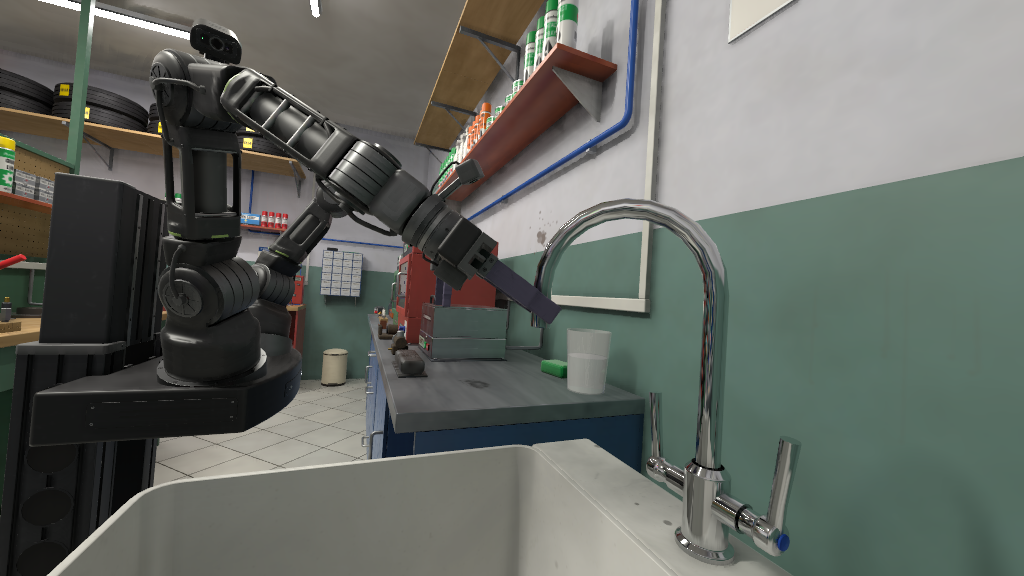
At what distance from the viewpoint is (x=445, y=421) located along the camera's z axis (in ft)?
2.433

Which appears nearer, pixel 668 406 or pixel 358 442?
pixel 668 406

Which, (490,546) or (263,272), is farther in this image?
(263,272)

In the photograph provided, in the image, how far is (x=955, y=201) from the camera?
0.470m

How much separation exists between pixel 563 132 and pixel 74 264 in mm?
1389

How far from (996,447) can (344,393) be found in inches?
162.06

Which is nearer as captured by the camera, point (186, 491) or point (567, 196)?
point (186, 491)

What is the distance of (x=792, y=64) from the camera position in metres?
0.669

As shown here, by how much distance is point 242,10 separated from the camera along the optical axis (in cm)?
259.1

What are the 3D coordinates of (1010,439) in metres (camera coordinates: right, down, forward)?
(0.571, 0.174, 0.419)

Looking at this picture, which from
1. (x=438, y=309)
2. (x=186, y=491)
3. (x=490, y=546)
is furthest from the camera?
(x=438, y=309)

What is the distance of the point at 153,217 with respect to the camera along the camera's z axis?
771mm

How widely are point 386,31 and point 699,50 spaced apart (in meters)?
2.661

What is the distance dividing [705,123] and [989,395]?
0.655 metres

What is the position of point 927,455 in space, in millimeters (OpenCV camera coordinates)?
(543, 219, 478)

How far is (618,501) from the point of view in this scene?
17.42 inches

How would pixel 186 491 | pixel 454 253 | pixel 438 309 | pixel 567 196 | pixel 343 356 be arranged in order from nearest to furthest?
pixel 454 253
pixel 186 491
pixel 438 309
pixel 567 196
pixel 343 356

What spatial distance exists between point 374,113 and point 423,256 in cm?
425.7

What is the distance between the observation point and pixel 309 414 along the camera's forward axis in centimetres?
307.2

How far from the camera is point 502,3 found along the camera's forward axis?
166.3cm

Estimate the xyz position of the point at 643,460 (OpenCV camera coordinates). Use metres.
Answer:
(0.337, 0.442, 0.935)

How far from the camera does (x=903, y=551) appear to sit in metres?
0.492

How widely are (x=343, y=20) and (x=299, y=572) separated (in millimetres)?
3281
